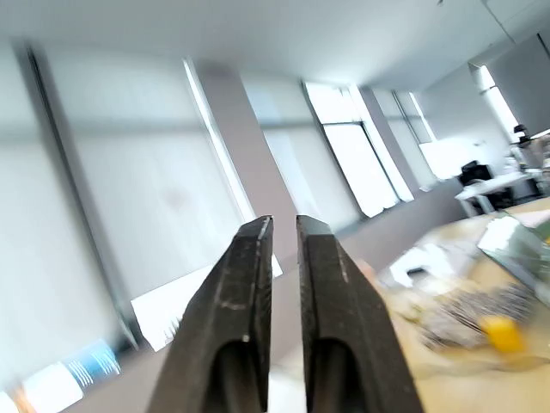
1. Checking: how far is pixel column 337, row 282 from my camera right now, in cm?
Roughly 6.2 cm from the viewpoint.
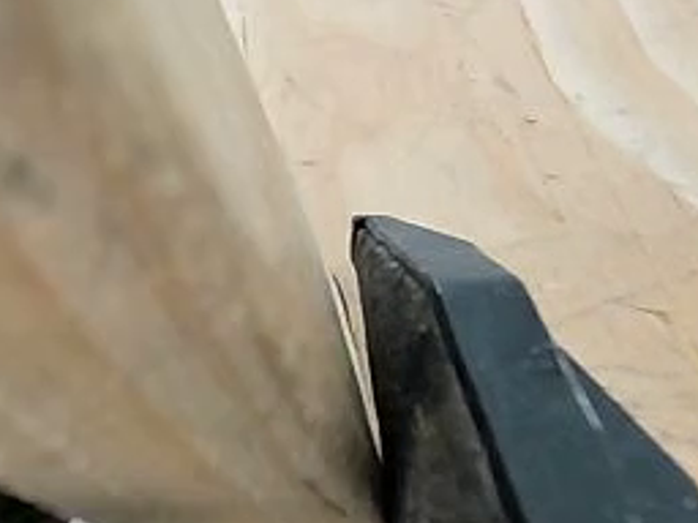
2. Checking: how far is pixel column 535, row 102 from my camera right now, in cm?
Roughly 15.0 cm from the viewpoint.
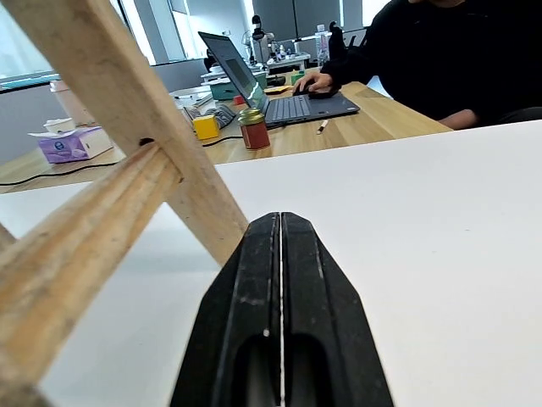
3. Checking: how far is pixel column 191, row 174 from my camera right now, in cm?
Roughly 15.1 cm from the viewpoint.
